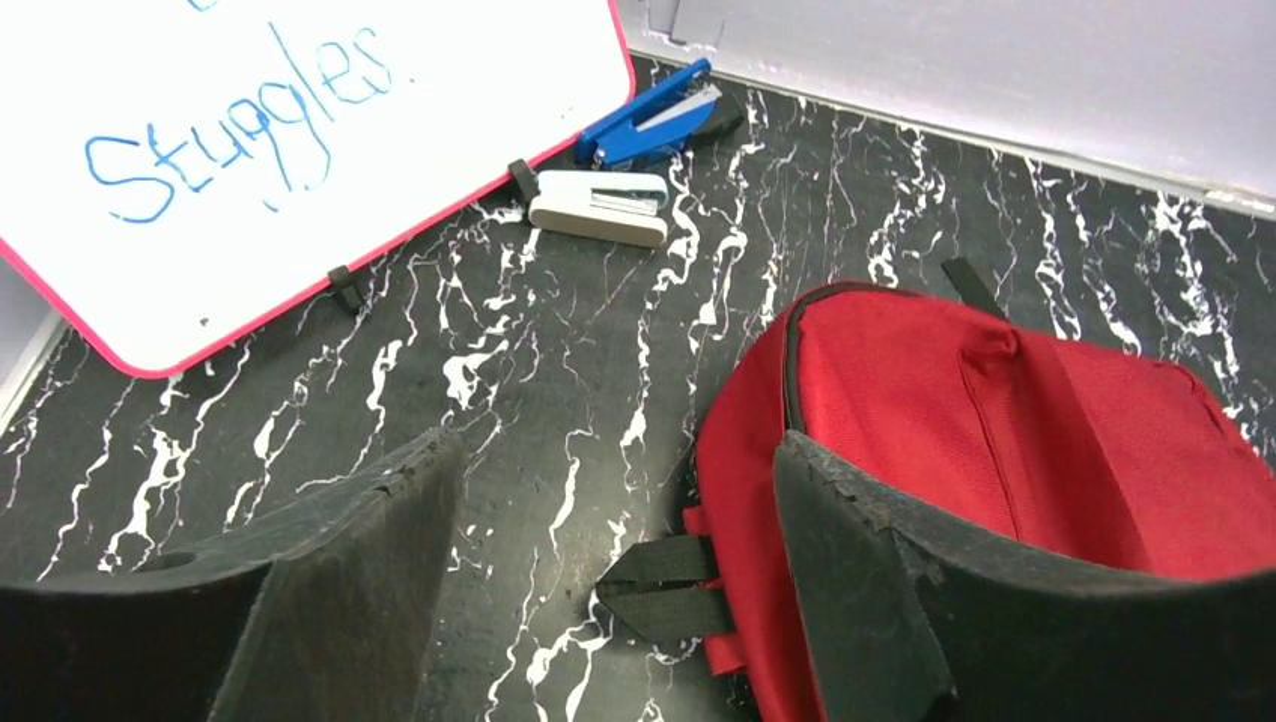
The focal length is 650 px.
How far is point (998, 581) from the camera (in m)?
0.06
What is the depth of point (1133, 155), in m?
0.63
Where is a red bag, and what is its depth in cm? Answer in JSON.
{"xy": [1061, 439], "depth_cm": 38.4}
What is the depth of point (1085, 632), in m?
0.05
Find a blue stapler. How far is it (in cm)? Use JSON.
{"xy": [676, 119], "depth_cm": 53.8}
